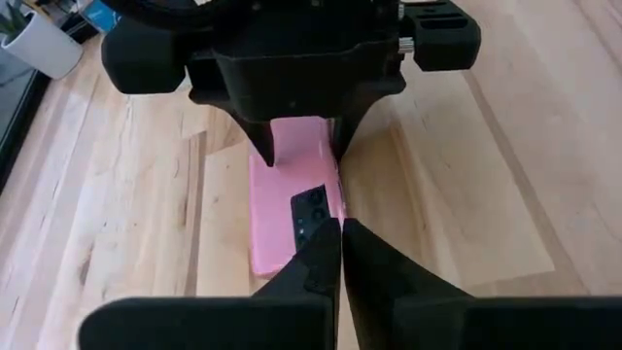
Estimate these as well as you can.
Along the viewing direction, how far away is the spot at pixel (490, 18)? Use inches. 9.4 inches.
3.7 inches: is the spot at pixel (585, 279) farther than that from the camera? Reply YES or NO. YES.
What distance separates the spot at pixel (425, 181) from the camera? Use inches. 8.1 inches.
